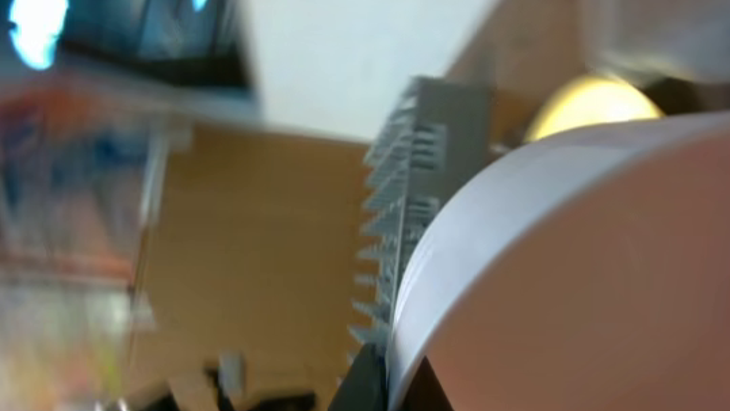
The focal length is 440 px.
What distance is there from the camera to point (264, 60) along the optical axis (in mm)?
878

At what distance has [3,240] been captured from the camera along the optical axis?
1.085m

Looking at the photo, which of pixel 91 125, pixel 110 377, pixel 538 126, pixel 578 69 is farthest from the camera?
pixel 91 125

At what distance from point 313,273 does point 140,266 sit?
425mm

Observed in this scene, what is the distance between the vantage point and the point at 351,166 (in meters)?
1.183

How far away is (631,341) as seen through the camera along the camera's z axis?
118 millimetres

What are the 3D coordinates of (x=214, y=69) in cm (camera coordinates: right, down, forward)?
(-35.9, -32.5, 107.9)

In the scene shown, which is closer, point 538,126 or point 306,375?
point 538,126

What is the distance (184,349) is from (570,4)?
3.508 feet

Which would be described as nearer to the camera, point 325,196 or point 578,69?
point 578,69

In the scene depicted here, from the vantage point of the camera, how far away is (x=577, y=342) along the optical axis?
0.119m

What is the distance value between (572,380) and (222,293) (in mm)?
1081

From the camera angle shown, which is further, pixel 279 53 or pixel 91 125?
pixel 91 125

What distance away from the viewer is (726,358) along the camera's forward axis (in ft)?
0.369

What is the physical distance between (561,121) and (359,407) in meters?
0.343

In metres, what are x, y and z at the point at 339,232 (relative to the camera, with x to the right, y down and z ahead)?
(-0.065, 0.070, 1.147)

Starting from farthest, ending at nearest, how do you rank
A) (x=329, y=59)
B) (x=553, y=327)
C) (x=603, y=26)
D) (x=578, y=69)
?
1. (x=329, y=59)
2. (x=578, y=69)
3. (x=603, y=26)
4. (x=553, y=327)

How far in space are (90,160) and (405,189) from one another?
94.6 cm

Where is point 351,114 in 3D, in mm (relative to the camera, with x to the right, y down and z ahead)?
(-30, -214, 1049)

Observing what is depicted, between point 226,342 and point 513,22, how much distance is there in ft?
3.108

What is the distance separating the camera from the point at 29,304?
1069 millimetres

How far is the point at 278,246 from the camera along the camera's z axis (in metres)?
1.133

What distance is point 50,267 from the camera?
108.6 cm
